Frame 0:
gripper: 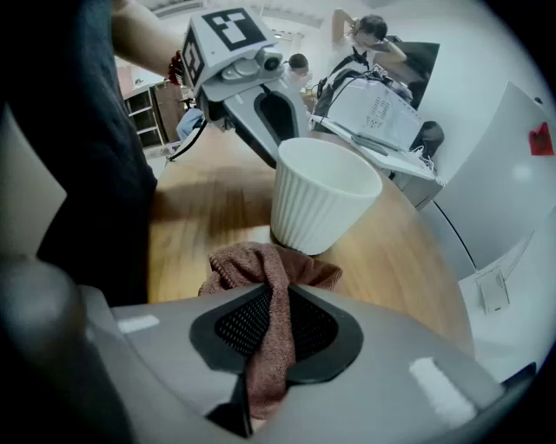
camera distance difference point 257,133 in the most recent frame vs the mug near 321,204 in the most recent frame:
1.4 inches.
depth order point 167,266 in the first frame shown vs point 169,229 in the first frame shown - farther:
Point 169,229 in the first frame shown.
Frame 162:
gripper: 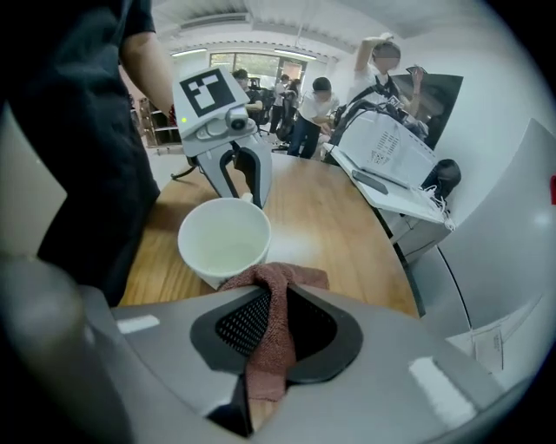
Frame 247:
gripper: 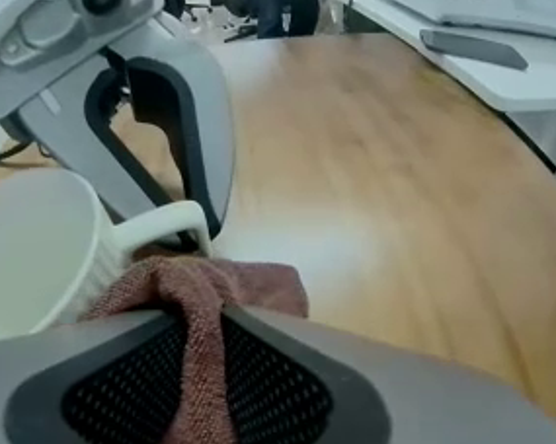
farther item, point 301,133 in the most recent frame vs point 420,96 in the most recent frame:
Point 420,96 in the most recent frame.
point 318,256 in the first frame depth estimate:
6.0 inches.
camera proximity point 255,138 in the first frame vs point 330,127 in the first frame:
Point 255,138 in the first frame.
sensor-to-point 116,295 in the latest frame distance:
4.1 inches.
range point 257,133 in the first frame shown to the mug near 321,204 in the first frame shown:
4.1 inches.
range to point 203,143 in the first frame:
11.4 inches.
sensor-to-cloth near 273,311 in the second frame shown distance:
3.6 inches.
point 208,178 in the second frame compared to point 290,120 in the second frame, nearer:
Point 208,178 in the second frame.
